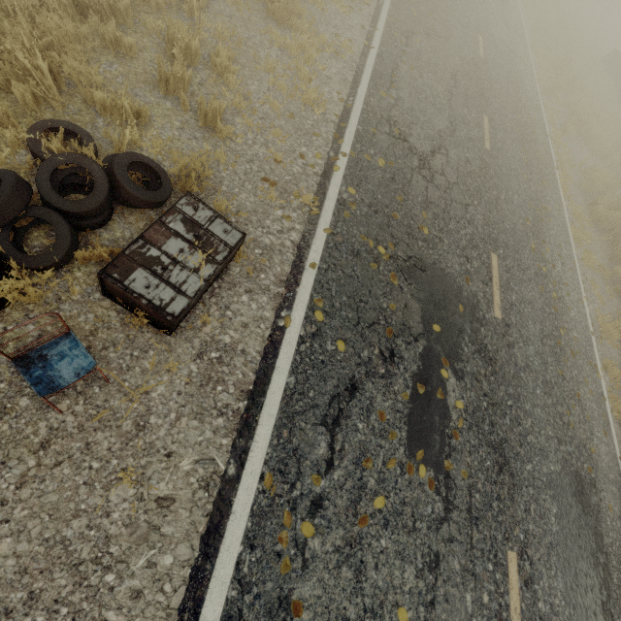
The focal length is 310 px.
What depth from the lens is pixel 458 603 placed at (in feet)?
11.3

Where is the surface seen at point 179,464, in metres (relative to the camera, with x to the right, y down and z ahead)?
(-1.24, 1.45, 2.92)

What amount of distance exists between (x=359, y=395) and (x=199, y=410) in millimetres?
1862

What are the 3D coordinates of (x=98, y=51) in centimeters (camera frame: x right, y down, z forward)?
(-281, -343, 412)

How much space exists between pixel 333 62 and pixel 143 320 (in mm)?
6668

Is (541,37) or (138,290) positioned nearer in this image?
(138,290)

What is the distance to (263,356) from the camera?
3607mm

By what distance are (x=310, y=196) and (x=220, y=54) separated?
8.59 feet

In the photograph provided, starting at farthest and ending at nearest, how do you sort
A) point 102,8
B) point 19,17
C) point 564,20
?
point 564,20 > point 102,8 > point 19,17

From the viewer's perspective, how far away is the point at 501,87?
1012cm

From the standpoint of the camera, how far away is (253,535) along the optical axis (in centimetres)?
287

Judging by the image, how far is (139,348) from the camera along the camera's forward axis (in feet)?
10.2

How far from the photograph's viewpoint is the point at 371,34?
7.54 m

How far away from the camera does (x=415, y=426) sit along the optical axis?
4016mm

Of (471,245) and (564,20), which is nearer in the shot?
(471,245)

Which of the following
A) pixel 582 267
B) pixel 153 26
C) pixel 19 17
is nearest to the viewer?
pixel 19 17

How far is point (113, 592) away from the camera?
2449 millimetres

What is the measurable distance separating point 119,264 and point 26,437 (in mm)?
1588

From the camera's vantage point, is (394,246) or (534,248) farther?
(534,248)

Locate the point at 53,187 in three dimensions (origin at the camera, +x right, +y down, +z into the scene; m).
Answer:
(-2.52, -1.20, 3.04)

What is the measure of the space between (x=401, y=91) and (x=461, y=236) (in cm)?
376

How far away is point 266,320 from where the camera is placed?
3.79m
